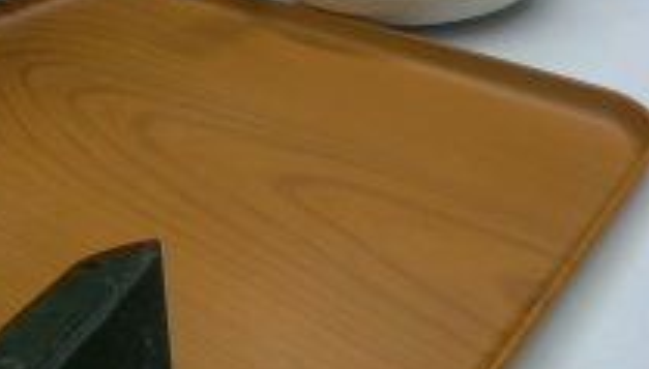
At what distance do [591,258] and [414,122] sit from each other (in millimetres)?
106

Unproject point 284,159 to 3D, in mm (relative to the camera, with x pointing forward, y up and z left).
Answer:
(285, 10, 16)

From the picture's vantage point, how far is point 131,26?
408mm

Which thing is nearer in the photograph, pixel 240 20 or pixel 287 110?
pixel 287 110

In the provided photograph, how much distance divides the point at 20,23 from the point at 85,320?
397mm

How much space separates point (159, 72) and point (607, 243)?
0.770 ft

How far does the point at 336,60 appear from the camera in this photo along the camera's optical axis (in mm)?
357

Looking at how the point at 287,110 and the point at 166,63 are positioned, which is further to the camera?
the point at 166,63

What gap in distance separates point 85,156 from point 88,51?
0.11 metres

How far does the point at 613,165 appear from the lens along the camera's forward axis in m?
0.27

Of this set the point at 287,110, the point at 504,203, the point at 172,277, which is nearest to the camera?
the point at 172,277

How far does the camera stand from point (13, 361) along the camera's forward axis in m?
0.07

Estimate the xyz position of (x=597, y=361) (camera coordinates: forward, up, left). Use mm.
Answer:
(194, -53, -82)

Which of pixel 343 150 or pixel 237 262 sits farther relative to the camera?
pixel 343 150

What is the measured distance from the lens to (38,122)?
323 millimetres

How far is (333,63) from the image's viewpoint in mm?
355

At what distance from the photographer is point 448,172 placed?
27.2cm

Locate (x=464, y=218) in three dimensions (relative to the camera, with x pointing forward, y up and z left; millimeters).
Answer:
(247, -13, -52)

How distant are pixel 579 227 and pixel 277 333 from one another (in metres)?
0.12

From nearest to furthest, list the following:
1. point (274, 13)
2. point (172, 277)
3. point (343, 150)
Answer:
point (172, 277), point (343, 150), point (274, 13)

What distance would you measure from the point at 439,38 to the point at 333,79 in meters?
0.08

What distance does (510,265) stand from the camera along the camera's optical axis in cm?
22.6

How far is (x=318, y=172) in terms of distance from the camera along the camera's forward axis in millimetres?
277
